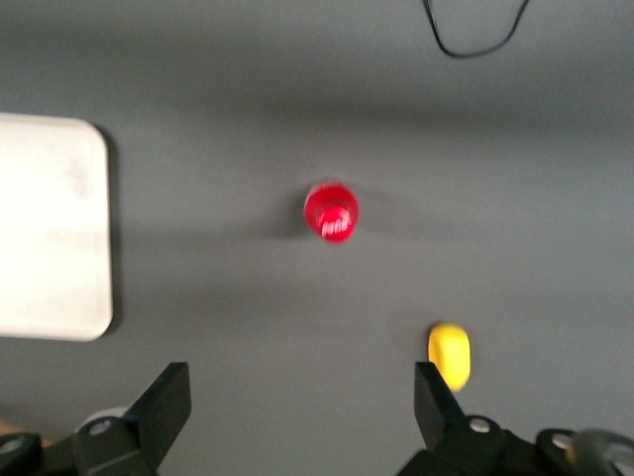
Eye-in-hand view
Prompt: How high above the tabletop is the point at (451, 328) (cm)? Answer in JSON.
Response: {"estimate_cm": 1.7}

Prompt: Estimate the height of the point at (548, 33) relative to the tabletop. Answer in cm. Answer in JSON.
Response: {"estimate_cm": 0.0}

